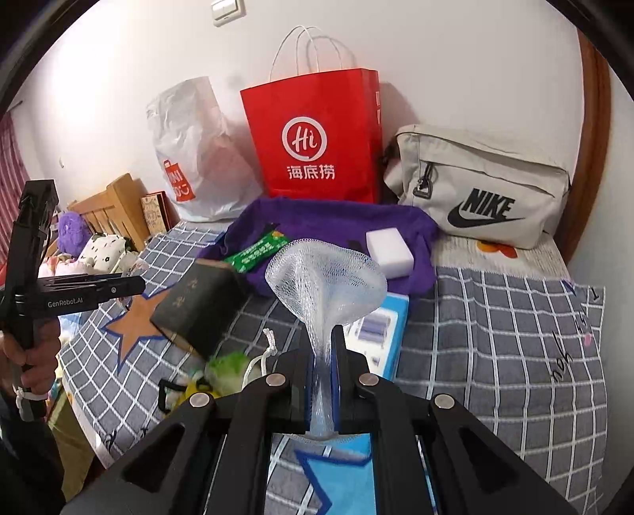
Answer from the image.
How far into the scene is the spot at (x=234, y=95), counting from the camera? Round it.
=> 0.45 meters
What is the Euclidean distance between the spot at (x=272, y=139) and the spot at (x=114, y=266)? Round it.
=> 1.09 meters
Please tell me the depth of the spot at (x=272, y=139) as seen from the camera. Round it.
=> 0.40 meters
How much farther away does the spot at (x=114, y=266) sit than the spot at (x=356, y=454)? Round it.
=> 0.71 meters
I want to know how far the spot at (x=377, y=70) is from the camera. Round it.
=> 0.34 meters
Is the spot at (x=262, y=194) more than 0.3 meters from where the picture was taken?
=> yes
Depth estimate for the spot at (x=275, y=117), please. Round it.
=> 0.37 meters
